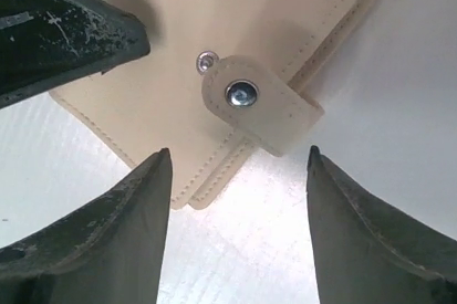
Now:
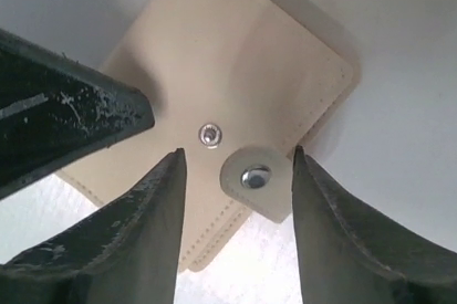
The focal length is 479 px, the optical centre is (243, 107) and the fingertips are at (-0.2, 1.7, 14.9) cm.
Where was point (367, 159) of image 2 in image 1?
[381, 91]
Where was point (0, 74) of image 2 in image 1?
out of view
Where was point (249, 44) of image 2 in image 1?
out of view
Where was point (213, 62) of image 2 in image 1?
out of view
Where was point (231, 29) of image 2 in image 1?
out of view
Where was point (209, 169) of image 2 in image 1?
[207, 100]
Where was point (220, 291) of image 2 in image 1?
[225, 231]
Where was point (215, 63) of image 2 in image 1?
out of view
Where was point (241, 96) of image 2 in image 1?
[240, 21]
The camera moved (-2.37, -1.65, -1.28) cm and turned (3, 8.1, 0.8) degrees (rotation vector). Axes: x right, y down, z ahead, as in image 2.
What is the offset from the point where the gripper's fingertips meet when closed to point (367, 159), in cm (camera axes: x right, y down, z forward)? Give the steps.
In image 1: (381, 91)
Lens distortion: small
With the camera's turn undone = (381, 91) rotated by (-3, -8.1, -0.8) degrees = (310, 115)
Disparity in x = 310 - 367 = -57 px
Pixels from centre = 310 - 243 = 67 px
Depth = (focal length * move right - pixels from centre * move ahead) / disparity = (479 * (-2.37) - 67 * (-1.28)) / (-57) = (-1135.23 - (-85.76)) / (-57) = -1049.47 / (-57) = 18.4 cm
Right of the camera = (x - centre x) * depth / focal length = (367 - 243) * 18.4 / 479 = 4.8 cm
Down from the camera = (y - centre y) * depth / focal length = (159 - 107) * 18.4 / 479 = 2.0 cm
From the fingertips = (right, down, depth) - fingertips = (4.8, 2.0, 18.4) - (-0.2, 1.7, 14.9) = (5.0, 0.3, 3.5) cm
Would the fingertips close on that exact spot? no
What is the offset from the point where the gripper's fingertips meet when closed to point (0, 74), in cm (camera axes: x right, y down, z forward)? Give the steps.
In image 1: out of view, so can't triangulate
Depth by eye ~ 14.0 cm
Right of the camera = (x - centre x) * depth / focal length = (0 - 243) * 14.0 / 479 = -7.1 cm
Down from the camera = (y - centre y) * depth / focal length = (74 - 107) * 14.0 / 479 = -1.0 cm
From the fingertips = (right, down, depth) - fingertips = (-7.1, -1.0, 14.0) - (-0.2, 1.7, 14.9) = (-6.9, -2.7, -0.9) cm
Would the fingertips close on that exact spot? no
